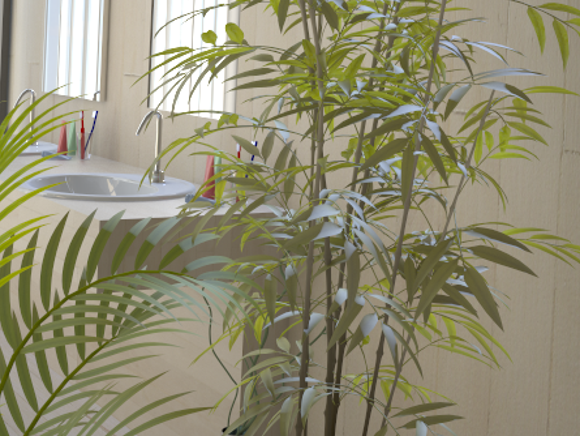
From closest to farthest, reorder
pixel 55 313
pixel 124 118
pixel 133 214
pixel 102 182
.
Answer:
pixel 55 313 < pixel 133 214 < pixel 102 182 < pixel 124 118

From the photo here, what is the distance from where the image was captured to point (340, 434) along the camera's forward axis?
2.93m

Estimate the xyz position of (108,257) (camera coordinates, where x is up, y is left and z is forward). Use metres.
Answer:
(-0.09, 0.43, 2.86)

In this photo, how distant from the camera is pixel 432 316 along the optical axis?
6.82 feet

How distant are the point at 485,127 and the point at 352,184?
0.95 ft

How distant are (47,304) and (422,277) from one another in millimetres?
511

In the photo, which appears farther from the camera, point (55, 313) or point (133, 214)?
point (133, 214)

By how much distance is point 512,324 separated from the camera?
2341mm

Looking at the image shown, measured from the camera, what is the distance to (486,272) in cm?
240

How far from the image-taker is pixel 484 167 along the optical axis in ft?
7.86

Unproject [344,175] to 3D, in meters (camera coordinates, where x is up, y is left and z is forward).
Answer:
(0.10, -0.14, 2.87)

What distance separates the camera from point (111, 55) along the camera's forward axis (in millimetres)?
4208

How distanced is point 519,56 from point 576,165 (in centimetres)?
27

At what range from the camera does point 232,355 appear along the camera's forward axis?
10.3ft

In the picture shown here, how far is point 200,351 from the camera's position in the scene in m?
3.31

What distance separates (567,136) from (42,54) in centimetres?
317

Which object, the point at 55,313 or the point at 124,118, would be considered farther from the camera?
the point at 124,118

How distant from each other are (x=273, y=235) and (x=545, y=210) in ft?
1.99

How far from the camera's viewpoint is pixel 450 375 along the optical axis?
8.31 ft

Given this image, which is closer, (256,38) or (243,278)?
(243,278)

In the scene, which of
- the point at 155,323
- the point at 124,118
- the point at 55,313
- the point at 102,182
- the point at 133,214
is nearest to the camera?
the point at 55,313

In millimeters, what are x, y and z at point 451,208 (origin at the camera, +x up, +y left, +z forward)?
(15, -255, 1817)

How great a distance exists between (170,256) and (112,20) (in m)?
2.65
